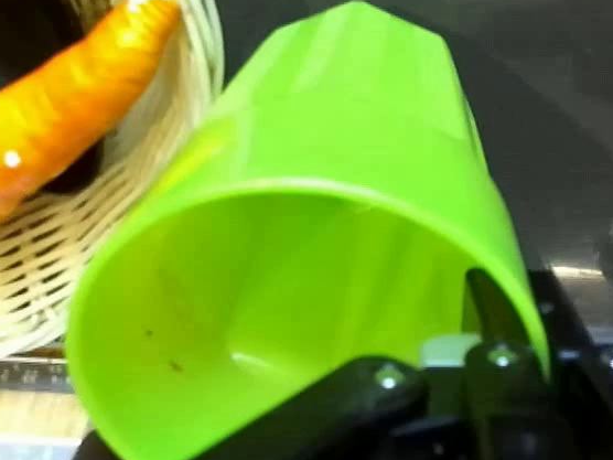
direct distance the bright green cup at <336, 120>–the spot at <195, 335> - 6.6cm
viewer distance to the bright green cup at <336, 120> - 14.1cm
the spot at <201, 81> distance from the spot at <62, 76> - 3.4cm
